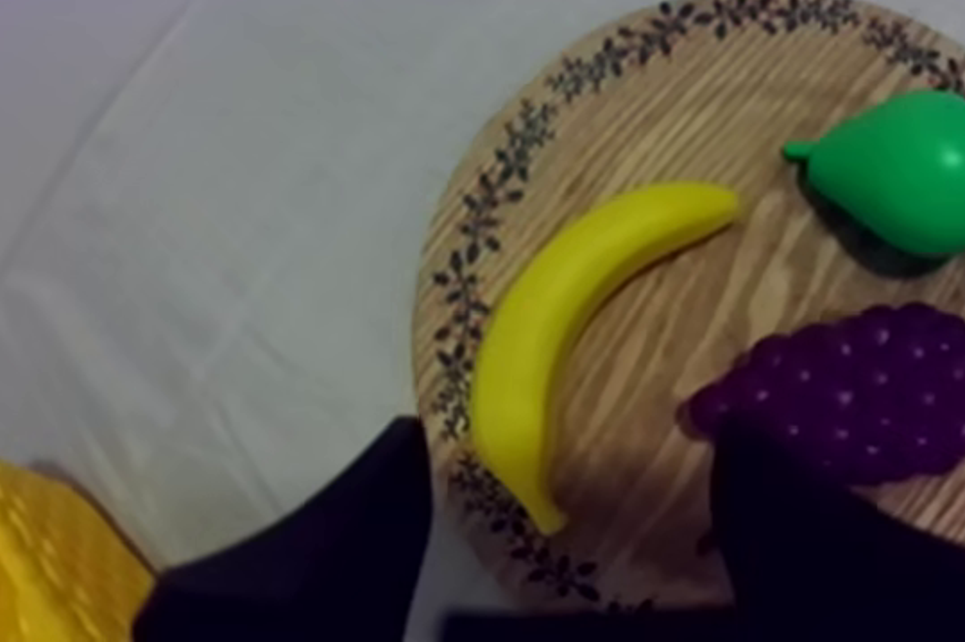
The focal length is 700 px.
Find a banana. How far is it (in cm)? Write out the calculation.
Location: (563, 312)
Edges: (495, 475), (661, 183)
Size in the image = sqrt((661 - 495)^2 + (475 - 183)^2) = 336 px
Physical size ≈ 13.5 cm
Depth = focal length * physical size / size in the image = 700 * 13.5 / 336 = 28.1 cm
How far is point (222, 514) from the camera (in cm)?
31.9
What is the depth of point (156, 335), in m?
0.349
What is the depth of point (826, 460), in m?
0.232
